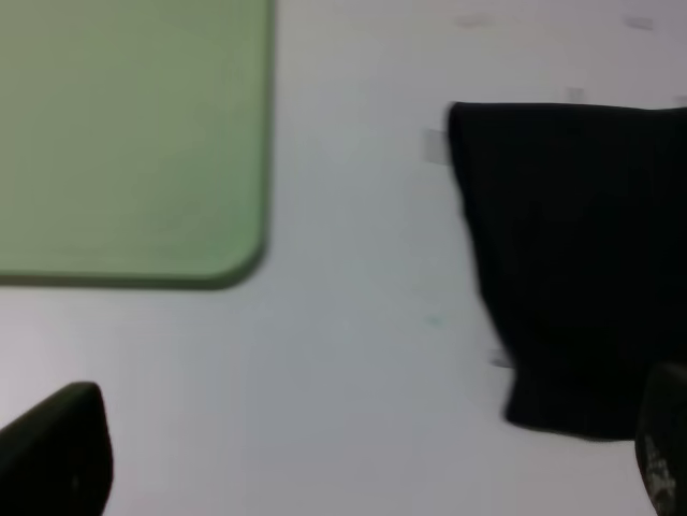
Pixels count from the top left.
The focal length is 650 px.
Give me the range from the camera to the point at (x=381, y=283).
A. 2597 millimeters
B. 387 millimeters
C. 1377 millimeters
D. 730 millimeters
B.
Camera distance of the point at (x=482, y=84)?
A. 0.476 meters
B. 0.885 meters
A.
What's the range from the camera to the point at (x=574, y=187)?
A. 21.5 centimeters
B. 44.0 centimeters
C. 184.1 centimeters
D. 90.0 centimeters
B.
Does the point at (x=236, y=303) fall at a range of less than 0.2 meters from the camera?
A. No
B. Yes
A.
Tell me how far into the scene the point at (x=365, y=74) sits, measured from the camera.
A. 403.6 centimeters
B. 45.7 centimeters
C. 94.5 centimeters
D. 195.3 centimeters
B.
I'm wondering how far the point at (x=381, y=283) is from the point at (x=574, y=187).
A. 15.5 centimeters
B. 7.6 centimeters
A.
